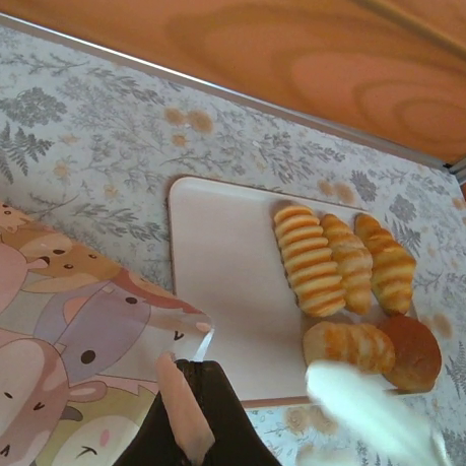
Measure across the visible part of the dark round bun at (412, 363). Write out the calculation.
Actual size ~ 9.2 cm
Opposite edges: (407, 317), (415, 392)
Size in pixels = sqrt((415 - 407)**2 + (392 - 317)**2) = 75 px
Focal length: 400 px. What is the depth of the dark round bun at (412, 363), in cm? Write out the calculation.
Depth = focal length * actual size / size in pixels = 400 * 9.2 / 75 = 49.1 cm
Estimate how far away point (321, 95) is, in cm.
66.8
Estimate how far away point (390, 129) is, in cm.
75.5
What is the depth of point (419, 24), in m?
0.561
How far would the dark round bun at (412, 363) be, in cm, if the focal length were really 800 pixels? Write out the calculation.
Depth = focal length * actual size / size in pixels = 800 * 9.2 / 75 = 98.1 cm
